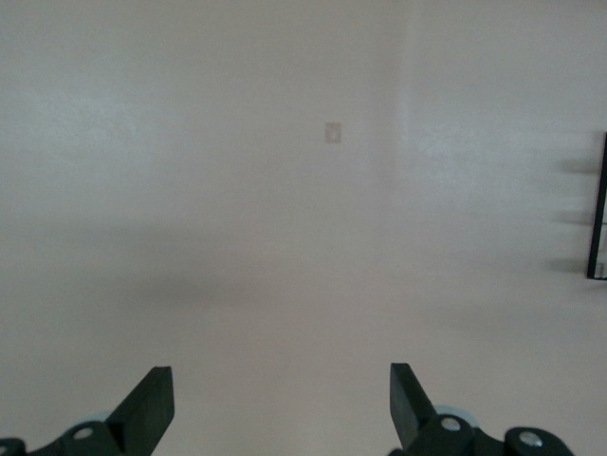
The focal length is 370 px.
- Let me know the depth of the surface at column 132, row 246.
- Approximately 0.559 m
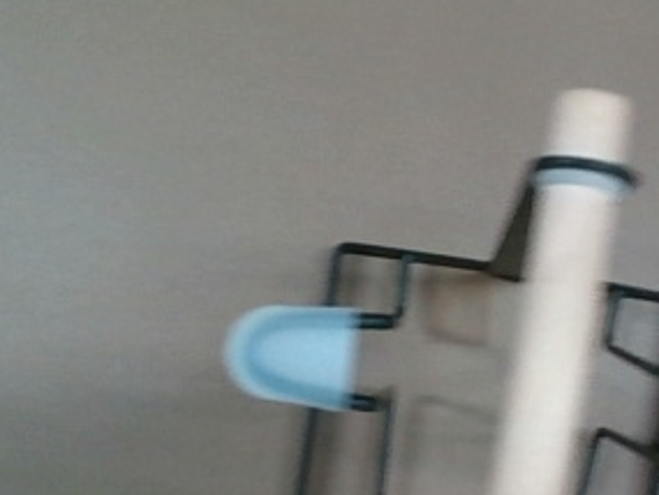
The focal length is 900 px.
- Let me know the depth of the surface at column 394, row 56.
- Approximately 0.346 m
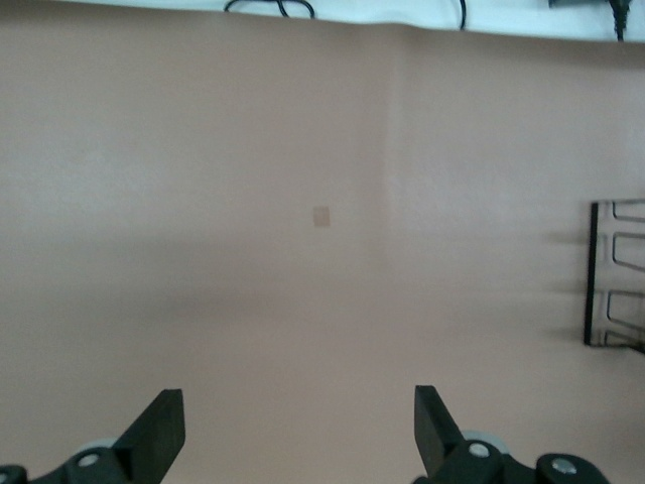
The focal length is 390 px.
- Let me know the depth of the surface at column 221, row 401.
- Approximately 0.608 m
